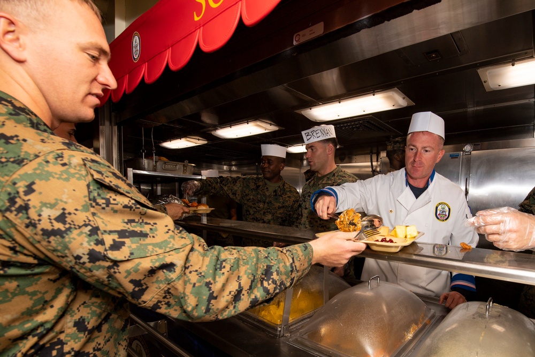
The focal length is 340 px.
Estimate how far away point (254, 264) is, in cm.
85.5
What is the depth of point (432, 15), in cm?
110.3
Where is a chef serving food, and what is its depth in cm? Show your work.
Pixel: (415, 210)
Edge pixels: (413, 115), (447, 306)
Size in pixels = √((447 − 413)² + (306 − 115)²) = 194 px
Actual size ≈ 94.3 cm
Distance from the camera = focal length × actual size / size in pixels = 340 × 94.3 / 194 = 165.3 cm
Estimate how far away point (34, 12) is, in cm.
74.7
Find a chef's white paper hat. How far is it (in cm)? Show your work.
Pixel: (427, 123)
Edge pixels: (410, 120), (443, 126)
Size in pixels = √((443 − 410)² + (126 − 120)²) = 34 px
Actual size ≈ 16.5 cm
Distance from the camera = focal length × actual size / size in pixels = 340 × 16.5 / 34 = 165.0 cm
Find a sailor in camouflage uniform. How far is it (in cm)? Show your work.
Pixel: (322, 180)
Edge pixels: (318, 126), (336, 273)
Size in pixels = √((336 − 318)² + (273 − 126)²) = 148 px
Actual size ≈ 102.9 cm
Distance from the camera = focal length × actual size / size in pixels = 340 × 102.9 / 148 = 236.4 cm
